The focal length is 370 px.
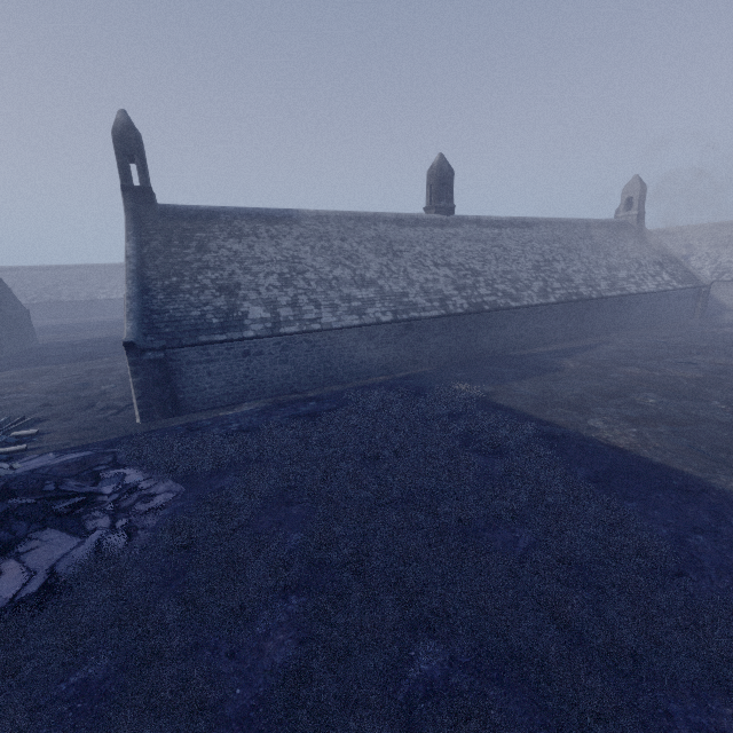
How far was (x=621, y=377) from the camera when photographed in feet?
56.5

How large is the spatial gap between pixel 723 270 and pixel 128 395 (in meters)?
54.4

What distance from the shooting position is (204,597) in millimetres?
5969

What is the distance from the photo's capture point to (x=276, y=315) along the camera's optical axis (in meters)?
16.8

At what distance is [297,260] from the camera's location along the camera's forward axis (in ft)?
63.2

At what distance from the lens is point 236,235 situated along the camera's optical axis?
62.4ft

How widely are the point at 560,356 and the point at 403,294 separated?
33.0ft

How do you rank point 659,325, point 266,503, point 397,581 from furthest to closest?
point 659,325, point 266,503, point 397,581

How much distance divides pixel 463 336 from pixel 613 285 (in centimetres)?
1492

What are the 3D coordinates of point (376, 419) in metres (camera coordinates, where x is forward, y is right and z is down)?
(12.84, 0.34, 1.87)

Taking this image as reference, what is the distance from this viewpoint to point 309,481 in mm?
9461

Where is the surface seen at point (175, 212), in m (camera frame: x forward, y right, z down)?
(18.77, -9.76, -7.89)

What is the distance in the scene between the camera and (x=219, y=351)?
1541cm

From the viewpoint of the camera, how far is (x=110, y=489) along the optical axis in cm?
945

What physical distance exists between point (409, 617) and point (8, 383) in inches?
1061

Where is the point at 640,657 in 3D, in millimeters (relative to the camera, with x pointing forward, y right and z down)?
(4938, 3695, 3927)

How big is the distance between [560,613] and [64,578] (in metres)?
8.53

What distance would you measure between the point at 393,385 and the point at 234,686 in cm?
1348

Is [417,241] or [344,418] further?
[417,241]

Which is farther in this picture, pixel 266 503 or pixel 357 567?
pixel 266 503

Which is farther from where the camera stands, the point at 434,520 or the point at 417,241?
the point at 417,241

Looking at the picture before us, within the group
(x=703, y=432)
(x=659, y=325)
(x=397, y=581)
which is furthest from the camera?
(x=659, y=325)

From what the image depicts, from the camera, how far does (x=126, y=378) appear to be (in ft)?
69.5
